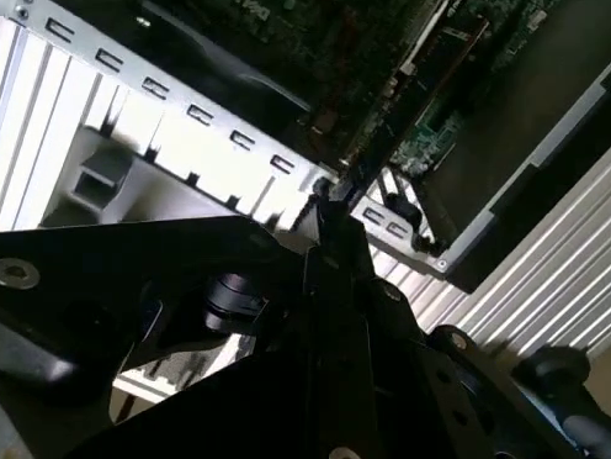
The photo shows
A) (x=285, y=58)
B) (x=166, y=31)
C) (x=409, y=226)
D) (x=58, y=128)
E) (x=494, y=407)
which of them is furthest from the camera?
(x=58, y=128)

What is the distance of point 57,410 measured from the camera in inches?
2.61

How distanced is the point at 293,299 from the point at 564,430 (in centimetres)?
47.8

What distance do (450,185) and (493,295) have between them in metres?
0.185

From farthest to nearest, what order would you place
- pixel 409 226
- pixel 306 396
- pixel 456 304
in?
pixel 456 304, pixel 409 226, pixel 306 396

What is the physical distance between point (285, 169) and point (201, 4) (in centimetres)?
18.5

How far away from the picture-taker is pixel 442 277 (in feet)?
0.926

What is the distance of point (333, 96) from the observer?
38.1cm

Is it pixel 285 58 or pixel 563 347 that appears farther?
pixel 563 347

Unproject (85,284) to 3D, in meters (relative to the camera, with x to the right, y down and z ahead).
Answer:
(-0.034, 0.009, 0.076)

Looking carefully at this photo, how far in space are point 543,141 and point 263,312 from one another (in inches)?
7.57

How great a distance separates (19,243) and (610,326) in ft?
1.836

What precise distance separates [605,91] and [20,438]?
10.15 inches

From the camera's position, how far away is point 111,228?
0.091 m

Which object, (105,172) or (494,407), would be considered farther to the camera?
(105,172)

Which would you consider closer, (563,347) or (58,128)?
(58,128)

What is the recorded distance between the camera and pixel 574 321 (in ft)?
1.599

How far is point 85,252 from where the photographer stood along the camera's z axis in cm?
8.2

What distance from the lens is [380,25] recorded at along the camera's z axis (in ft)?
1.172

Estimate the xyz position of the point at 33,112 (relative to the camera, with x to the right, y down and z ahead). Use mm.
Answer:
(-220, -94, 403)

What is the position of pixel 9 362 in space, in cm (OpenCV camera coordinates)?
(-4.0, 1.8, 6.5)

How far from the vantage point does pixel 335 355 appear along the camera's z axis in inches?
3.18

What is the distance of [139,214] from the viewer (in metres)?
0.438
